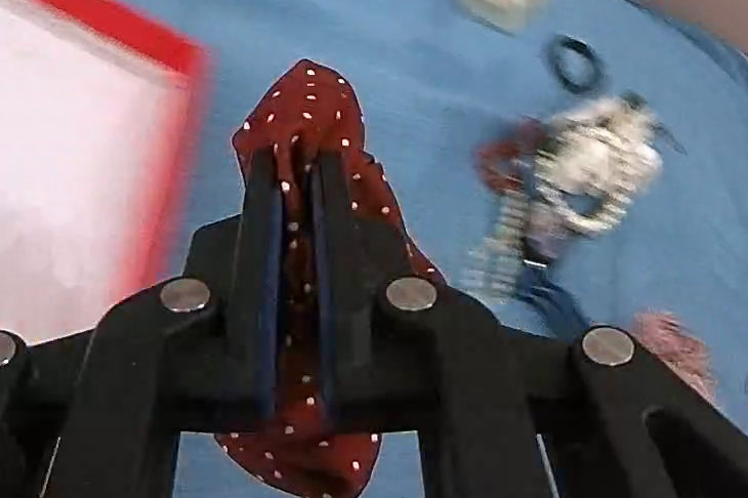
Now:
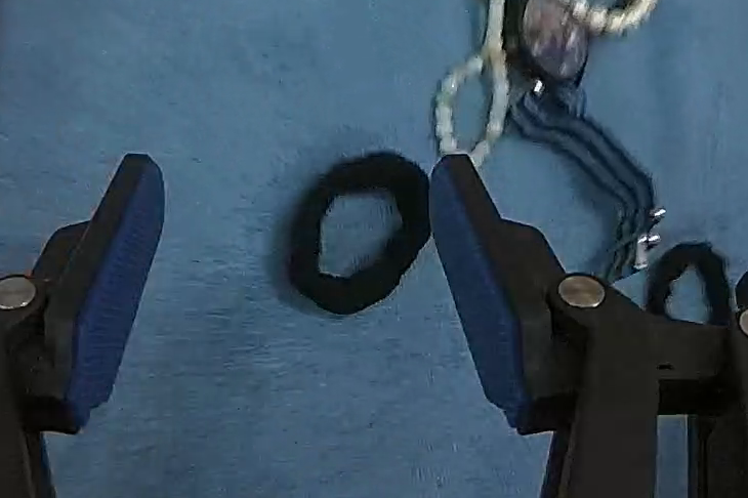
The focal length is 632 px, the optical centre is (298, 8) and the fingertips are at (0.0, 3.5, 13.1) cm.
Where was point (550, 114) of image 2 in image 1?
[534, 282]
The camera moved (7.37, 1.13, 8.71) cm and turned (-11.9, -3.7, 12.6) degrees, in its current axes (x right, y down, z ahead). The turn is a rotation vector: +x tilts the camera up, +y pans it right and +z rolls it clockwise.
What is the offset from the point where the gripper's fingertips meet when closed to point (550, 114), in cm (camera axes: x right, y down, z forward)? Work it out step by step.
Match in image 1: (534, 282)
Lens distortion: too large to triangulate
Depth by eye ≈ 22.4 cm
Right of the camera ≈ 9.6 cm
Down from the camera ≈ 4.0 cm
From the fingertips = (right, down, depth) − fingertips = (9.6, 4.0, 22.4) − (0.0, 3.5, 13.1) = (9.6, 0.5, 9.3) cm
Between the fingers? no
